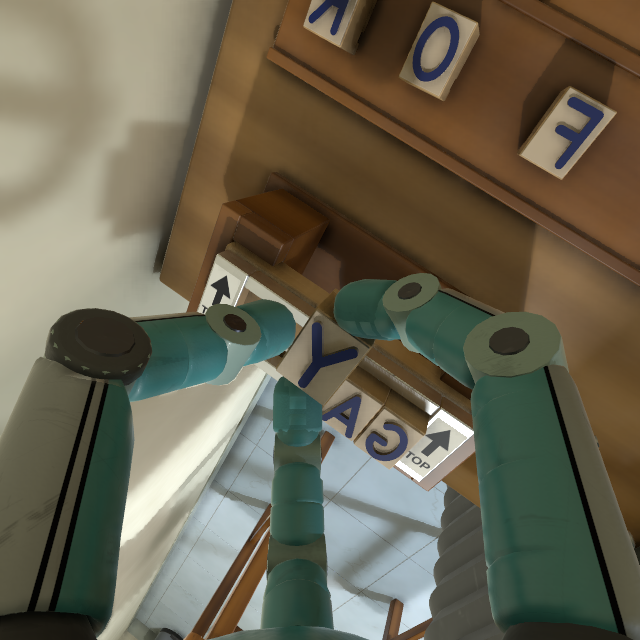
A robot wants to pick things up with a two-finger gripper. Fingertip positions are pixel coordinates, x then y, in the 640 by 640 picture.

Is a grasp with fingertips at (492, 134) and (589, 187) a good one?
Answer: Yes

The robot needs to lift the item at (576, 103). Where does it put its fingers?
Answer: [[516, 110], [603, 159]]

